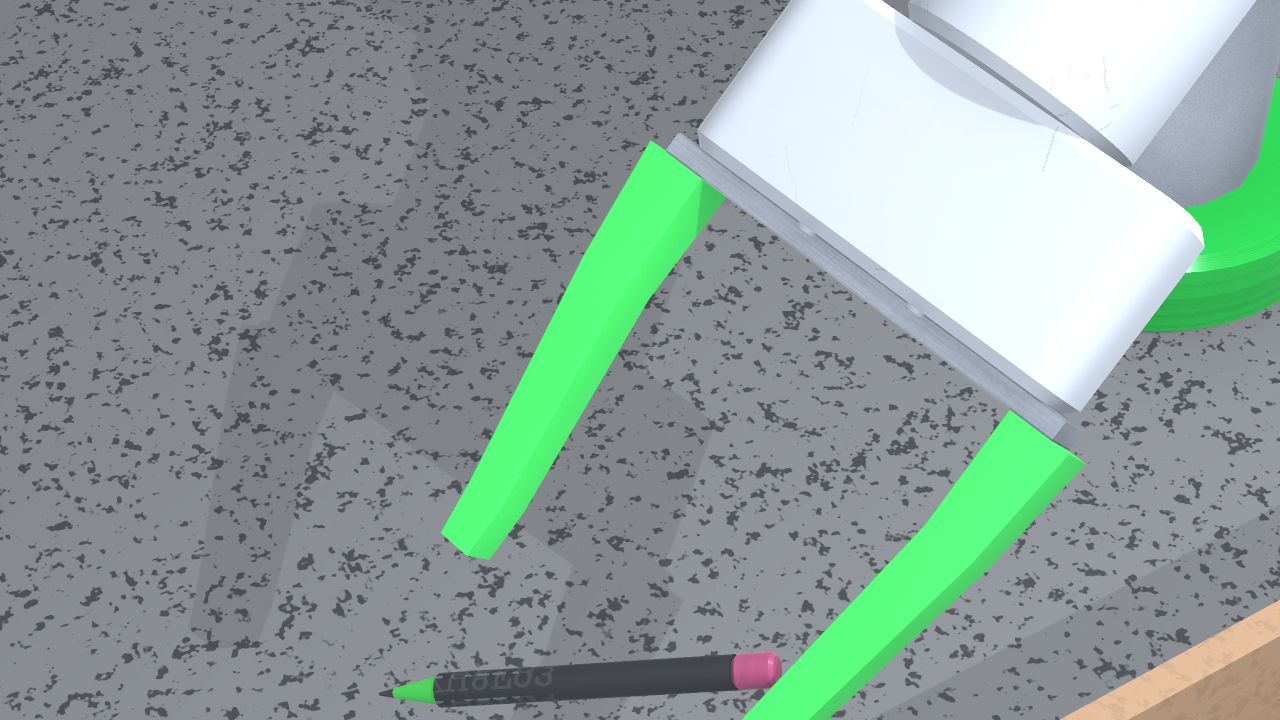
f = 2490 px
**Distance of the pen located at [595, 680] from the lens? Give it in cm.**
60.6

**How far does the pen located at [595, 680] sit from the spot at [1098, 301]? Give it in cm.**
15.3

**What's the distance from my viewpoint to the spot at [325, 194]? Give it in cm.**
93.3

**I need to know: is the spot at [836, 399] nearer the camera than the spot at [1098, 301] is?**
No

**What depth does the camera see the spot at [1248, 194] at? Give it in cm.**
87.7

